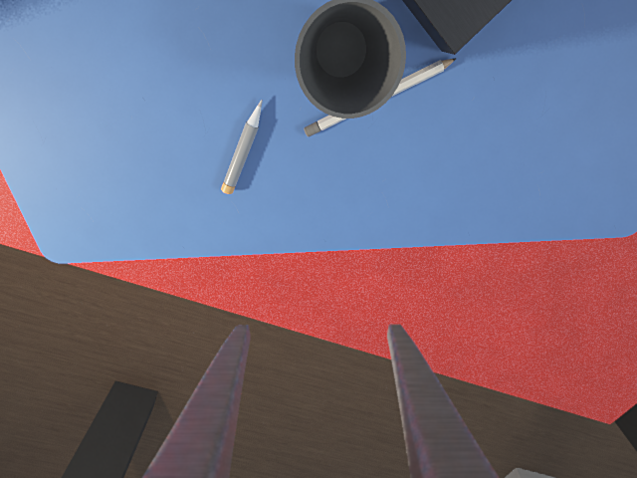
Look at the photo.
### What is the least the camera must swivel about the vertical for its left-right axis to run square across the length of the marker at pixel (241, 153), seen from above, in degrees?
26

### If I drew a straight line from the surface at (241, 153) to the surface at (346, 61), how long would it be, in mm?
122

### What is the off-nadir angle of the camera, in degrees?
30

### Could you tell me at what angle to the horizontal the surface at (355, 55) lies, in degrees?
0

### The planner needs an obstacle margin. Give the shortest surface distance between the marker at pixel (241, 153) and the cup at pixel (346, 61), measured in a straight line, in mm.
54

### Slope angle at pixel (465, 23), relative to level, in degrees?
0

